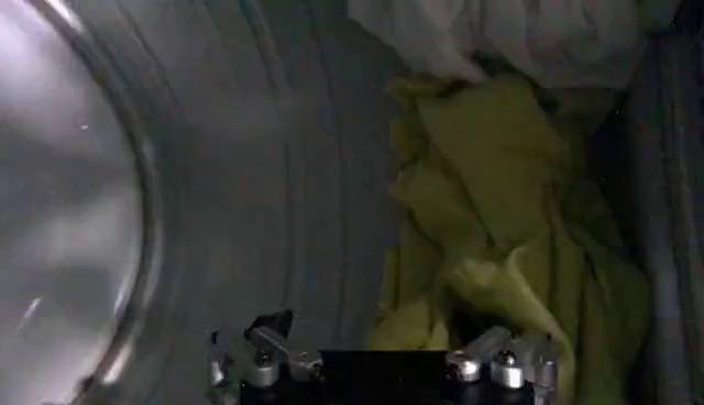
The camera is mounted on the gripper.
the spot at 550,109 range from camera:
8 in.
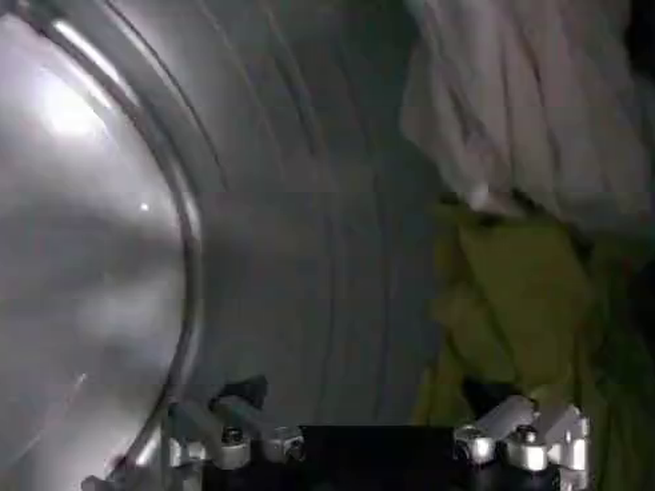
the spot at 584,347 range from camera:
10 in.
